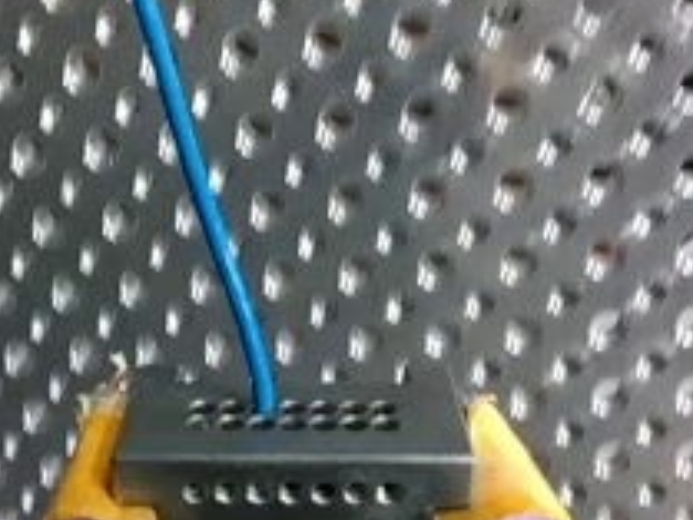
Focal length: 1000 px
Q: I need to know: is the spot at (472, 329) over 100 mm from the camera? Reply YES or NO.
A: YES
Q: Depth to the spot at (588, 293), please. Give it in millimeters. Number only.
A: 250
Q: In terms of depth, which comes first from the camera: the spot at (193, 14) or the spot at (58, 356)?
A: spot at (193, 14)
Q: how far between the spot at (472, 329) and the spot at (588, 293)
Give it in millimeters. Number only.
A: 30
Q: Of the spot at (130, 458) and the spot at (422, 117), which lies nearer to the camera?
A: spot at (130, 458)
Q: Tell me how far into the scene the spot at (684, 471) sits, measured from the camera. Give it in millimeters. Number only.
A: 269
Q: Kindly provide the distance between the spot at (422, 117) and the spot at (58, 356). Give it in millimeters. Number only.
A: 123
